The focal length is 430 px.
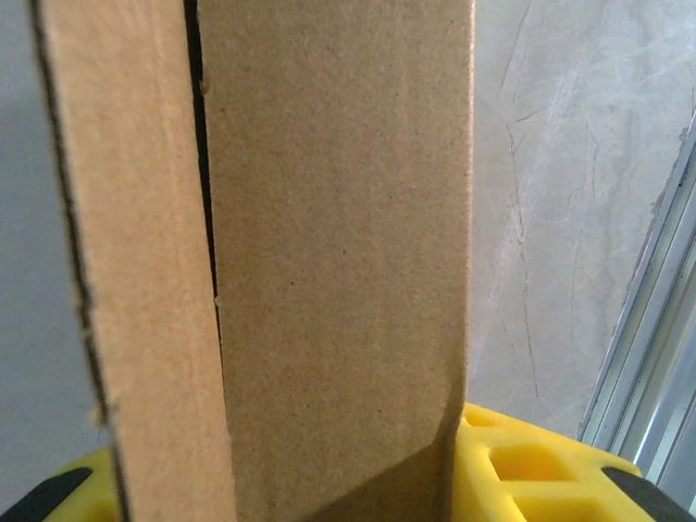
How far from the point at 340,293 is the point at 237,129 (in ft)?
0.09

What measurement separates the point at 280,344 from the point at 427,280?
0.077 feet

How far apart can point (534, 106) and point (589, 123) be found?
2.8cm

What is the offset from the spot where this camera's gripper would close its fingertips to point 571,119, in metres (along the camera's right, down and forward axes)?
(0.108, -0.103, 0.108)

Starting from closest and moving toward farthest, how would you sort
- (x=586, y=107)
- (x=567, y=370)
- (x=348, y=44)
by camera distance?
(x=348, y=44), (x=586, y=107), (x=567, y=370)

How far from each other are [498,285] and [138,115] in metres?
0.20

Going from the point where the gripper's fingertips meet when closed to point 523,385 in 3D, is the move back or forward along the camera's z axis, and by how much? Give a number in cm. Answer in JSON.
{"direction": "forward", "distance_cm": 12.8}

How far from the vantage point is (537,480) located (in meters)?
0.06

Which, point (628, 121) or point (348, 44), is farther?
point (628, 121)

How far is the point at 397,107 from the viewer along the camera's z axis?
2.29 inches

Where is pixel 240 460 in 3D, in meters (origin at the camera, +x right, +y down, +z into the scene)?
(-0.016, 0.031, 0.066)

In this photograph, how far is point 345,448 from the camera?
0.07 meters

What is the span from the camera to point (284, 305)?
61 mm

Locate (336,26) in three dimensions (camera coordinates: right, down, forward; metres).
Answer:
(-0.001, -0.031, 0.056)

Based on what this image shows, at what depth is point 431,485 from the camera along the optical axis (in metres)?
0.07

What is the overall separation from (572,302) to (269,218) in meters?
0.20

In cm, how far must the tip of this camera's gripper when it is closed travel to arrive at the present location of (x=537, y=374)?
16.4

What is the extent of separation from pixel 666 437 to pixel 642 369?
0.136ft

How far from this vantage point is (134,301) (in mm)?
42

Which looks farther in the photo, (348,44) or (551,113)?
(551,113)

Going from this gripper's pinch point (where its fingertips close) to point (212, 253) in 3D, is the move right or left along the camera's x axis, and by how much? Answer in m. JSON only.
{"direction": "left", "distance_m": 0.019}

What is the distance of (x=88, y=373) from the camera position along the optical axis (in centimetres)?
21.8

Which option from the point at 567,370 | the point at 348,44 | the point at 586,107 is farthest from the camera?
the point at 567,370

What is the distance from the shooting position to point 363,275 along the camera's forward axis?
0.202 feet

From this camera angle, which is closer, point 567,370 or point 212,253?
point 212,253

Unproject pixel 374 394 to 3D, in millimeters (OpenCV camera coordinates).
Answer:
(5, 20, 65)

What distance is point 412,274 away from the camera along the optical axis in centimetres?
6.2
